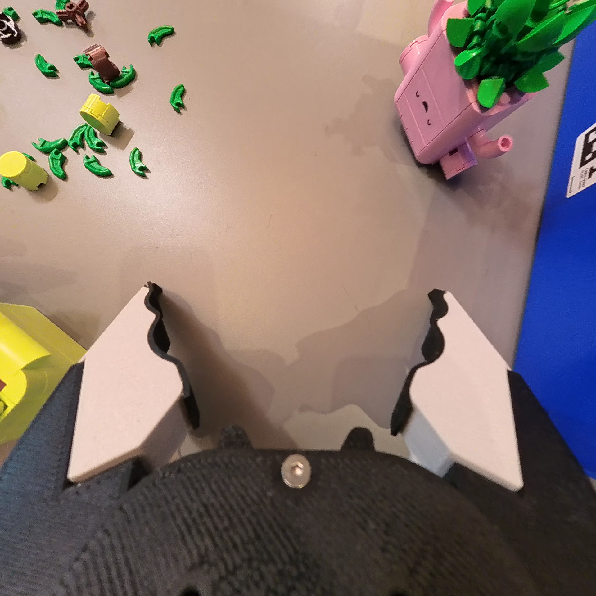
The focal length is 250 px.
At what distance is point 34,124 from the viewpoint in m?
0.158

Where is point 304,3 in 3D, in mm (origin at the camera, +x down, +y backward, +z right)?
(-209, -178, 4)

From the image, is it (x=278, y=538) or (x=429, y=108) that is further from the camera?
(x=429, y=108)

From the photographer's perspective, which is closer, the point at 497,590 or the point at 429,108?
the point at 497,590

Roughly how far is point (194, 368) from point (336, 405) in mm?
78

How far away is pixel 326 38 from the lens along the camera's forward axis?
0.566 ft

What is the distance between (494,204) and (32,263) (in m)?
0.273

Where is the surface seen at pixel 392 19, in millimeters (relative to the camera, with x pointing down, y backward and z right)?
(-196, -176, 66)

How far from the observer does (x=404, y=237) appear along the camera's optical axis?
14.8 centimetres

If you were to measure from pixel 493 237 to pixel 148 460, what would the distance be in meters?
0.190

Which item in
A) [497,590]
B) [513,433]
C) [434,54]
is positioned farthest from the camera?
[434,54]

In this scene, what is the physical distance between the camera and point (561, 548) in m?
0.044

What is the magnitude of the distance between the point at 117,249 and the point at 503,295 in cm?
22.3

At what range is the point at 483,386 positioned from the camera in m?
0.071

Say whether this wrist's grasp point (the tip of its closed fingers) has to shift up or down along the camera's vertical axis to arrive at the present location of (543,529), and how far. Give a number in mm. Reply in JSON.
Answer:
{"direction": "down", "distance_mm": 57}

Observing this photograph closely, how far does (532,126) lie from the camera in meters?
0.161

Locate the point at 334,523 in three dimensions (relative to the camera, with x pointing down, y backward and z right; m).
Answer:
(0.039, -0.043, 0.006)

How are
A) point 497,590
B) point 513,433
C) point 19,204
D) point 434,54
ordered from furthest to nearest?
1. point 19,204
2. point 434,54
3. point 513,433
4. point 497,590

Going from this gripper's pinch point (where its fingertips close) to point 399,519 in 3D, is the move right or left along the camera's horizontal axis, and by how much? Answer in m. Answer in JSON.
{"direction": "right", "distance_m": 0.018}

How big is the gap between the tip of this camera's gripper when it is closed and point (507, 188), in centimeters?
13.9

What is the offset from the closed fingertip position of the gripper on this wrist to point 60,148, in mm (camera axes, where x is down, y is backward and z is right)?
(-78, -2, -147)

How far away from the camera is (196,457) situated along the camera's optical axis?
52mm

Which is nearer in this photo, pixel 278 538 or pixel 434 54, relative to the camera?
pixel 278 538

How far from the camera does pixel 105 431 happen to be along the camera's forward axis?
0.060 metres

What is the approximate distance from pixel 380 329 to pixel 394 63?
18.0 centimetres

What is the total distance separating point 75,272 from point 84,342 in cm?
4.1

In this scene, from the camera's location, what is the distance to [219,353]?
13.5 cm
